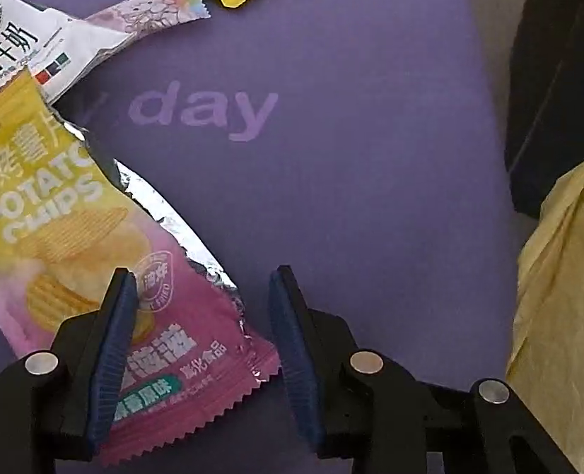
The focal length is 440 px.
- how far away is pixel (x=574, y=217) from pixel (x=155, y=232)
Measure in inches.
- roughly 6.9 in
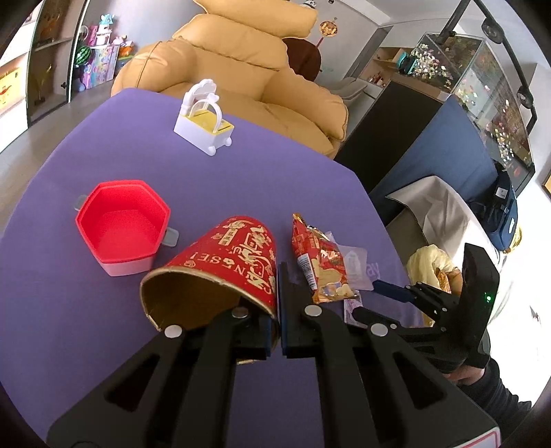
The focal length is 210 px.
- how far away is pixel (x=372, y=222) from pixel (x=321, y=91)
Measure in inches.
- roughly 21.8 in
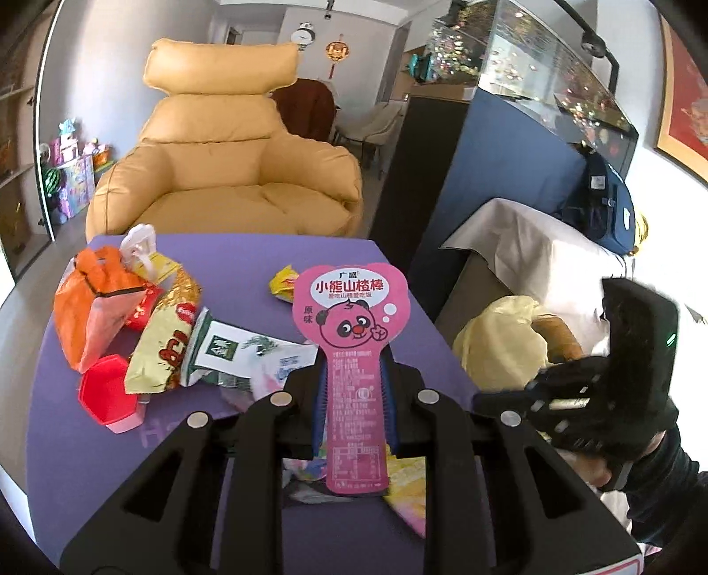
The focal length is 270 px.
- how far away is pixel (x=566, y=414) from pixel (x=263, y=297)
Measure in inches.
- roughly 13.5 in
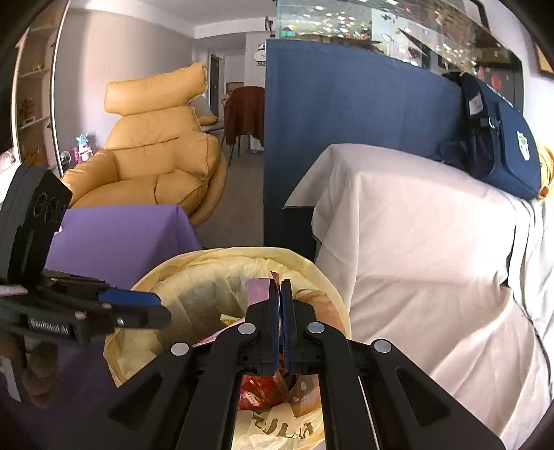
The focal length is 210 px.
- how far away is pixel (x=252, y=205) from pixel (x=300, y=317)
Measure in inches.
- roughly 61.6 in
